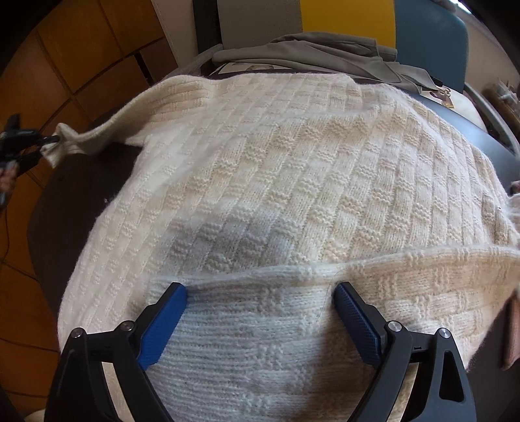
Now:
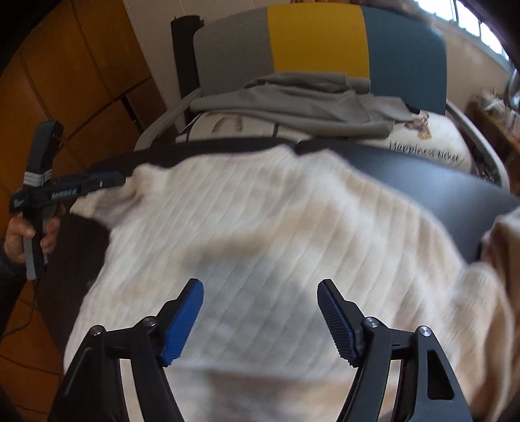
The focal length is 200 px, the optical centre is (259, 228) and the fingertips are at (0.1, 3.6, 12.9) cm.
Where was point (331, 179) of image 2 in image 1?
[401, 100]
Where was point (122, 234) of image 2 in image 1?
[160, 139]
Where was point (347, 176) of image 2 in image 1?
[412, 102]
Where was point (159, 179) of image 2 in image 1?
[207, 91]
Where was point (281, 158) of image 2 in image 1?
[348, 81]
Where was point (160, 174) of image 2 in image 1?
[209, 86]
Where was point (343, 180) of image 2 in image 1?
[410, 104]
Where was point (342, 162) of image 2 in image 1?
[404, 93]
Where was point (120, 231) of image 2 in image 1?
[157, 136]
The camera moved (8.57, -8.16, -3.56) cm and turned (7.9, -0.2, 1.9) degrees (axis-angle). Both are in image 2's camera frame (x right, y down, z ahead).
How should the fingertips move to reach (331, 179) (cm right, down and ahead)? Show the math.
Same point in image 1: (401, 100)
Lens distortion: too large to triangulate
Estimated depth ≈ 21.6 cm
Right of the camera ≈ 8.3 cm
Down from the camera ≈ -5.6 cm
Offset = (right, down, depth) − fingertips = (8.3, -5.6, 21.6) − (0.1, 3.6, 12.9) = (8.2, -9.2, 8.7) cm
Would closing now pinch that exact spot? no
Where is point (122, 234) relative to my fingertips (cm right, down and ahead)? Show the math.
Same point in image 1: (160, 139)
Lens distortion: too large to triangulate
Estimated depth ≈ 24.2 cm
Right of the camera ≈ -20.0 cm
Down from the camera ≈ 1.0 cm
Offset = (right, down, depth) − fingertips = (-20.0, 1.0, 24.2) − (0.1, 3.6, 12.9) = (-20.1, -2.6, 11.3) cm
Would closing now pinch that exact spot? no
